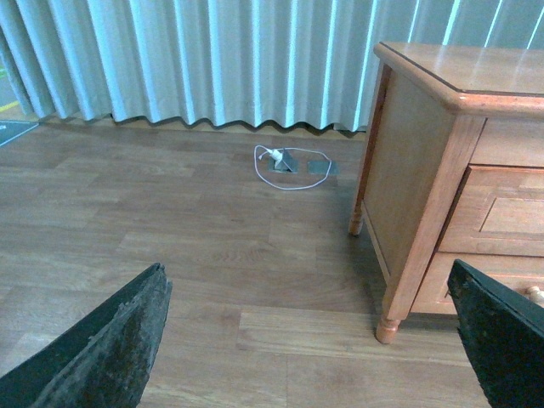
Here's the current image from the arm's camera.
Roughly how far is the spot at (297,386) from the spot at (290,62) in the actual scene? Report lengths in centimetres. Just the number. 125.6
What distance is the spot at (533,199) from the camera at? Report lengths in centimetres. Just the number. 47.4
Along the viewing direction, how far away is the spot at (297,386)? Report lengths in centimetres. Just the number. 61.6
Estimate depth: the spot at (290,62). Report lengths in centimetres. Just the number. 144.0
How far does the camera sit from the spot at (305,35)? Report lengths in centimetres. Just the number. 141.8
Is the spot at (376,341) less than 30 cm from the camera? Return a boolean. false
